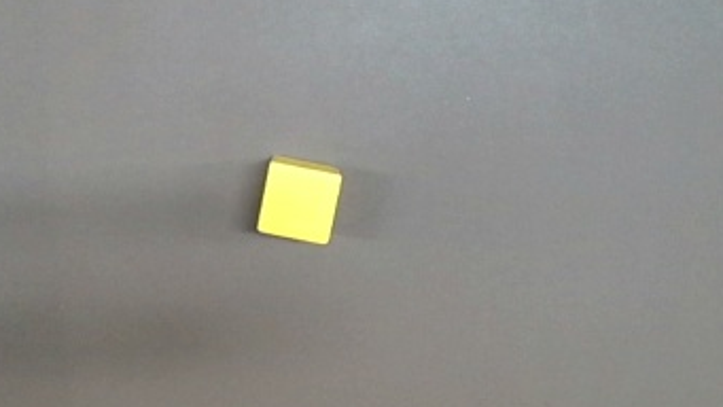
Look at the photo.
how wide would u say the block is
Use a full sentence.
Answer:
Width-wise, the block comes in at 5.1 cm.
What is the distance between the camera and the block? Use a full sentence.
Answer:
The range from the camera to the block is 56.4 cm.
